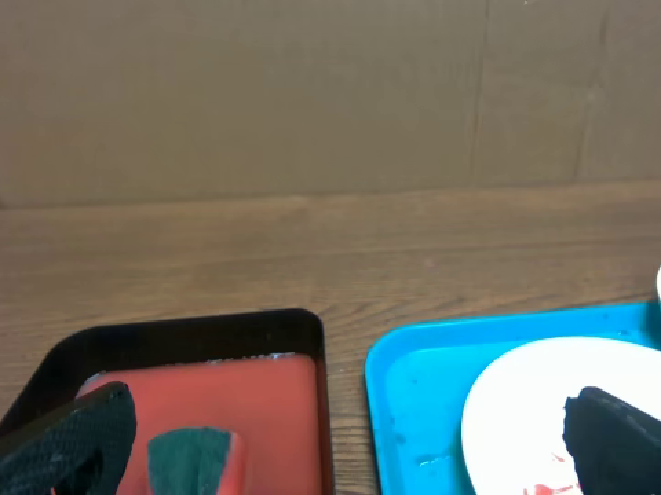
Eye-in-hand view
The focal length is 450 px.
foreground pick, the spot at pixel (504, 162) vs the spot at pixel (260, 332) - the spot at pixel (260, 332)
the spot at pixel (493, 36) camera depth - 52.5 cm
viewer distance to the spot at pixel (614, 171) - 59.6 cm
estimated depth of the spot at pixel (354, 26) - 52.8 cm
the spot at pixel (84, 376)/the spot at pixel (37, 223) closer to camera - the spot at pixel (84, 376)
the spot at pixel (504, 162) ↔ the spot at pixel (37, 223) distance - 62.8 cm
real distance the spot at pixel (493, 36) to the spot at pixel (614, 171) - 25.7 cm
